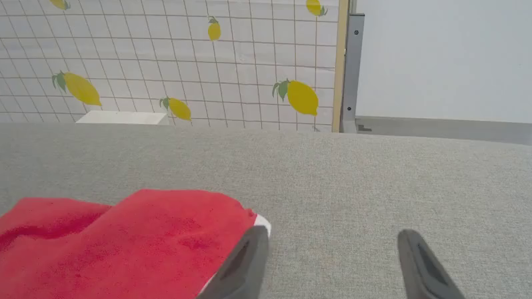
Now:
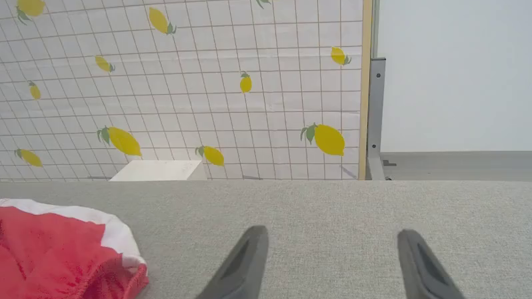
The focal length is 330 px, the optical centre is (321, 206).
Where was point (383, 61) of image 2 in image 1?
[361, 17]
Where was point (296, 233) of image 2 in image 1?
[253, 177]
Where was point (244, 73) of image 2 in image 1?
[212, 18]
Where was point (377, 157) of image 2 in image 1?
[351, 121]
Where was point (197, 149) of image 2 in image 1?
[162, 100]
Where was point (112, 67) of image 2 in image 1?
[67, 5]
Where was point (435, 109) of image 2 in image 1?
[412, 72]
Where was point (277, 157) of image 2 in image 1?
[248, 114]
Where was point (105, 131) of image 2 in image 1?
[61, 77]
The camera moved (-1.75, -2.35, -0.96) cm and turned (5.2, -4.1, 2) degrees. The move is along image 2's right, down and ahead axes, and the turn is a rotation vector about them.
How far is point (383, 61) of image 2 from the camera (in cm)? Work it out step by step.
In image 1: (361, 17)
Lens distortion: small
With the camera's turn undone = (361, 17) rotated by (-5.2, 4.1, -2) degrees = (377, 52)
Shift in y = 52 - 61 = -9 px, too small to triangulate
Depth: about 92.4 cm
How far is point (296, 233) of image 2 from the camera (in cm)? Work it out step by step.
In image 1: (253, 177)
Lens distortion: small
With the camera's turn undone = (253, 177) rotated by (-5.2, 4.1, -2) degrees = (277, 209)
Shift in y = 209 - 233 = -24 px
Pixels from centre = 209 - 206 = 3 px
Depth = (focal length * move down - pixels from centre * move ahead) / shift = (330 * (-2.35) - 3 * (-0.96)) / (-24) = (-775.5 - (-2.88)) / (-24) = -772.62 / (-24) = 32.2 cm
